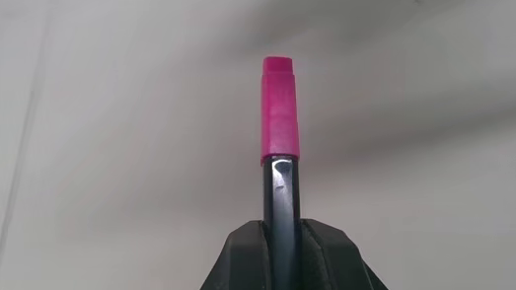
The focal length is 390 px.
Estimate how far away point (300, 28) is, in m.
0.174
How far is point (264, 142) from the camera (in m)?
0.104
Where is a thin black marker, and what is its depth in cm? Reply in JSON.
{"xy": [281, 185], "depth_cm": 9.6}
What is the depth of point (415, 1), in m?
0.156
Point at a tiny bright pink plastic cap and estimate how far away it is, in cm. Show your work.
Position in the image: (277, 108)
Opposite edges: (260, 109), (297, 109)
Size in pixels = 297 - 260 = 37 px
True size ~ 1.0 cm
Distance from the camera = focal length * true size / size in pixels = 390 * 1.0 / 37 = 10.5 cm
